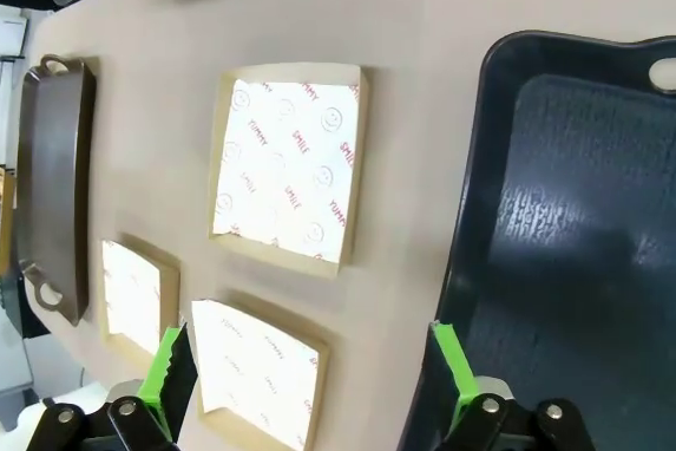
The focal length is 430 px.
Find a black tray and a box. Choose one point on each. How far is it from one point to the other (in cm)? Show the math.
Black tray: pixel (559, 295), depth: about 22.3 cm
Box: pixel (289, 119), depth: about 33.5 cm
Difference across the image: about 20.7 cm
Depth difference = 33.5 - 22.3 = 11.2 cm
Distance = sqrt(difference across the image^2 + depth difference^2) = sqrt(20.7^2 + 11.2^2) = 23.5 cm
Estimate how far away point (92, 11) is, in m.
0.521
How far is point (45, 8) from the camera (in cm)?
208.7
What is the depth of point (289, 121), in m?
0.335
